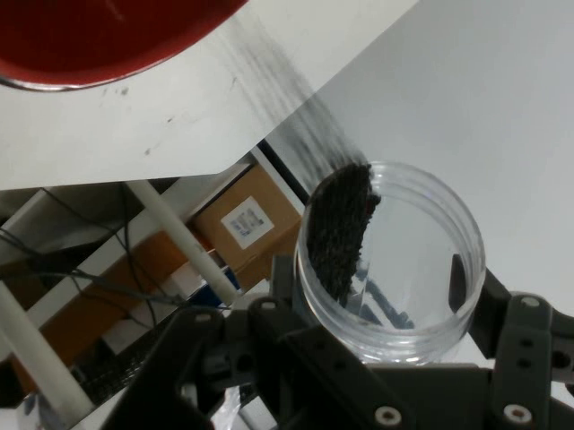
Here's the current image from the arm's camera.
3D dist the red bowl located at (89, 36) to the cardboard box located at (251, 220)	110.6 cm
point-to-point distance the point at (15, 254)–the point at (94, 233)	31.7 cm
the point at (331, 42) depth	59.3 cm
further back: the cardboard box located at (251, 220) or the red bowl located at (89, 36)	the cardboard box
distance from camera to the point at (15, 254)	142.2 cm
lens-to-point at (94, 233) distance	172.0 cm
